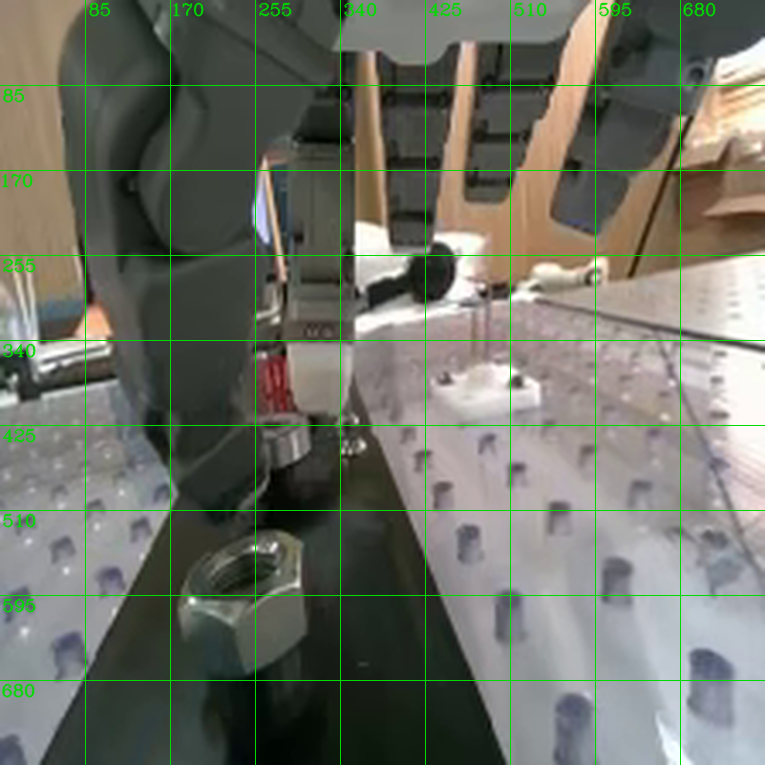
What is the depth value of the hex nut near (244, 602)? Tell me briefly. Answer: In this image, the depth of the hex nut near (244, 602) is roughly 7 centimeters.
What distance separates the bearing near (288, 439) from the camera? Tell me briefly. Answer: The distance between the lens and the bearing near (288, 439) is 13 centimeters.
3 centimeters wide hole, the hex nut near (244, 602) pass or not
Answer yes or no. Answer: Yes.
